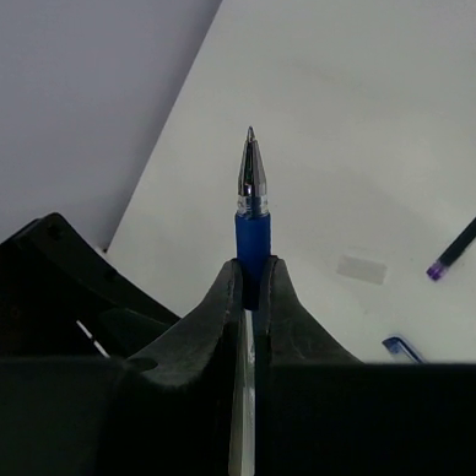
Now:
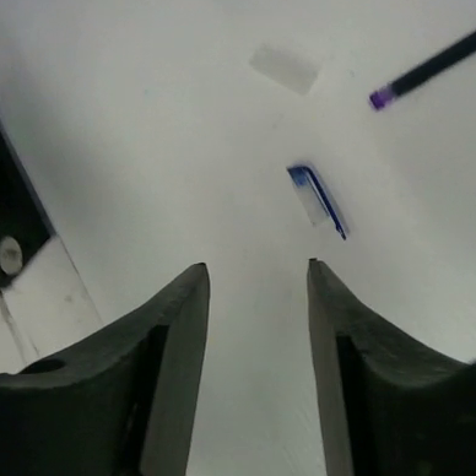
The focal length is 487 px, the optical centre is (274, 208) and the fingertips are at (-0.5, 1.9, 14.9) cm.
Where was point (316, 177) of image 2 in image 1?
[405, 343]
